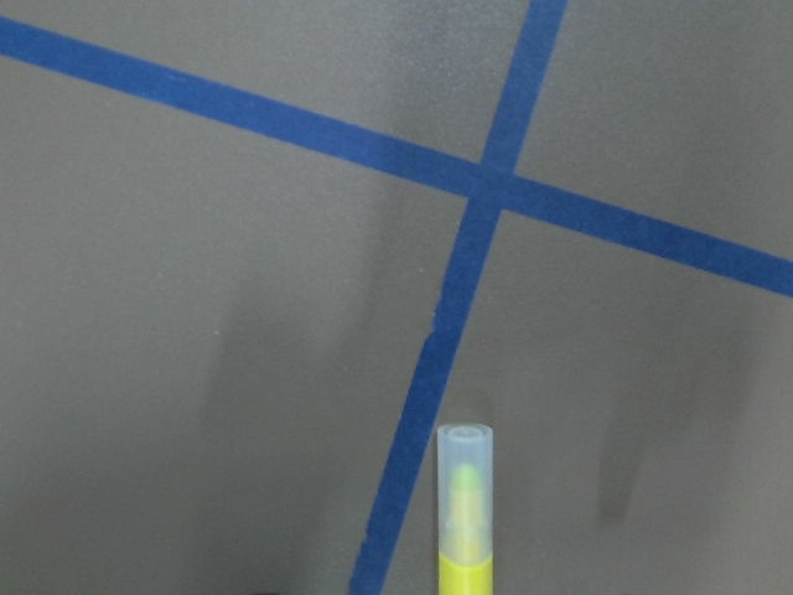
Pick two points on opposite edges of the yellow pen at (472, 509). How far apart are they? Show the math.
Real size ≈ 1.5 cm
Opposite edges: (439, 509), (491, 509)
Size in the image = 491 - 439 = 52 px
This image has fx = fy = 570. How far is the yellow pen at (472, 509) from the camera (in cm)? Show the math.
Depth = focal length * real size / size in the image = 570 * 1.5 / 52 = 16.4 cm
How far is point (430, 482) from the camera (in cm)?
17.3
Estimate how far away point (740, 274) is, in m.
0.168
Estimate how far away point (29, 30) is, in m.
0.159
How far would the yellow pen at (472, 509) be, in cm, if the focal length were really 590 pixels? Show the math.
Depth = focal length * real size / size in the image = 590 * 1.5 / 52 = 17.0 cm
